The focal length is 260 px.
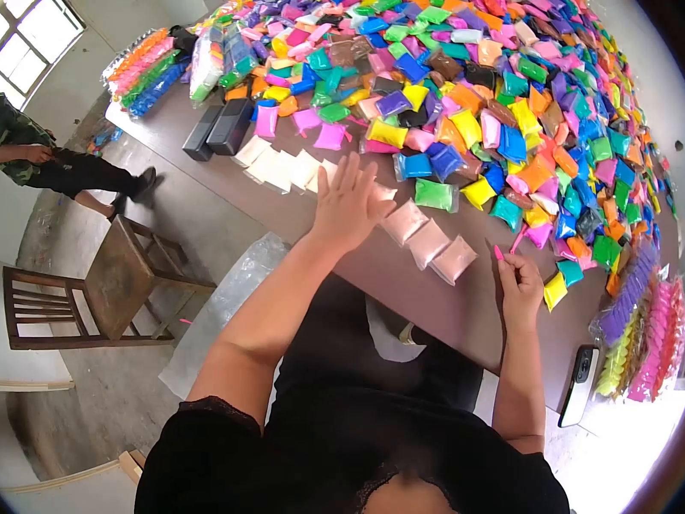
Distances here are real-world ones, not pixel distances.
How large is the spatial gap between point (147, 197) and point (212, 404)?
5.026 ft

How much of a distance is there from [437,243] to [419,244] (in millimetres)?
30

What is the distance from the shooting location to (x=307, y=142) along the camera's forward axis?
1.550 ft

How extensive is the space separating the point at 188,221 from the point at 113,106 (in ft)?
2.374

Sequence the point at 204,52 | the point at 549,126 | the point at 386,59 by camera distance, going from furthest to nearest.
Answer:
the point at 204,52 > the point at 386,59 > the point at 549,126

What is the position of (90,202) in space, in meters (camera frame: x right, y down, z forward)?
(-1.503, -0.320, 1.003)

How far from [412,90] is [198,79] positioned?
52.3 centimetres

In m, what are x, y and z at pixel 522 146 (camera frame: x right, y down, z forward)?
(0.320, -0.186, 0.351)

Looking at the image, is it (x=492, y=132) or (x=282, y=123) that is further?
(x=282, y=123)

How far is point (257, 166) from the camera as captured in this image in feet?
1.522

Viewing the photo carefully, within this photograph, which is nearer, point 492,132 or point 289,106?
point 492,132

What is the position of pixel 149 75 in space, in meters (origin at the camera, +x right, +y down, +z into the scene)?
(-0.605, -0.586, 0.521)

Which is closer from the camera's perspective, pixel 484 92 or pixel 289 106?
pixel 484 92

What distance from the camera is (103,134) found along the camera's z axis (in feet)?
4.513

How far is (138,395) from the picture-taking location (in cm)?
97.4

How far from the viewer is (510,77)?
1.053 feet

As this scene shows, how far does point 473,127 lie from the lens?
38.3 cm

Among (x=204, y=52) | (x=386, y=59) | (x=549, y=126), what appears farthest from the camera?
(x=204, y=52)

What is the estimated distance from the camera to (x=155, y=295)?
1.112m

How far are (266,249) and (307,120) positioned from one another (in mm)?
592

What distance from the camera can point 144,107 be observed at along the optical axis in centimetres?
54.9

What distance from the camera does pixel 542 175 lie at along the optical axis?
1.149ft

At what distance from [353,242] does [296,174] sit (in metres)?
0.171
